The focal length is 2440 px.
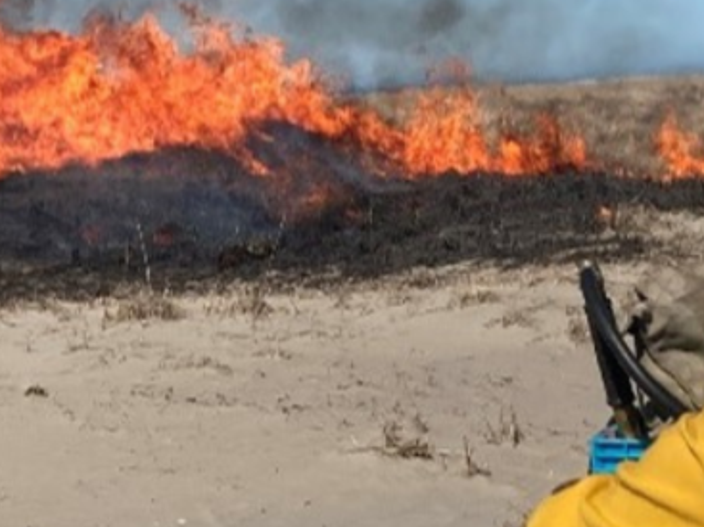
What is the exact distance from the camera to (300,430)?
10.4m

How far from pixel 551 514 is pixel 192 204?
18340mm

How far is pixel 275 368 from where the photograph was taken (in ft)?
39.9

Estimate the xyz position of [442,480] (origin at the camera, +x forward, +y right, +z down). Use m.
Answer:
(9.45, 0.35, 0.84)

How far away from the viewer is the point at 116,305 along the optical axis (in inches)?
567

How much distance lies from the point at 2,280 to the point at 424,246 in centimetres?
321

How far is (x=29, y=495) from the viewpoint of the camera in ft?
30.2

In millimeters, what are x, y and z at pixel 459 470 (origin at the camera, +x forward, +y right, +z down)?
(9599, 424, 818)

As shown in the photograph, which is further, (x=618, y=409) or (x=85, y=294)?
(x=85, y=294)

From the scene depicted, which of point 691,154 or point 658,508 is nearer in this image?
point 658,508

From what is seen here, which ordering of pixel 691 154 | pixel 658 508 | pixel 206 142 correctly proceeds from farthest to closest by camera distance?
pixel 691 154, pixel 206 142, pixel 658 508

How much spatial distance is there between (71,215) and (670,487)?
1796 cm

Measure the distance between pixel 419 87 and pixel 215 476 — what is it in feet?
60.6

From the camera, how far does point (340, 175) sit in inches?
885

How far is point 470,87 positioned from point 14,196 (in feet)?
25.5

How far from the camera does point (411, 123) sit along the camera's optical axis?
24895 mm

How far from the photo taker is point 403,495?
919 cm

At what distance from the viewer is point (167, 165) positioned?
864 inches

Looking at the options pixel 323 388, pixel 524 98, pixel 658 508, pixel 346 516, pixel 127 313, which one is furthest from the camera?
pixel 524 98

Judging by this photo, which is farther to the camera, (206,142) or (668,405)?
(206,142)

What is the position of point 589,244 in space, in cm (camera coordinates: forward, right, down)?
(1721, 168, -14)

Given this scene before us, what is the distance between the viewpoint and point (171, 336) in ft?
43.4

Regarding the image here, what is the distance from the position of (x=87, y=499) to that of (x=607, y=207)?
36.1 ft
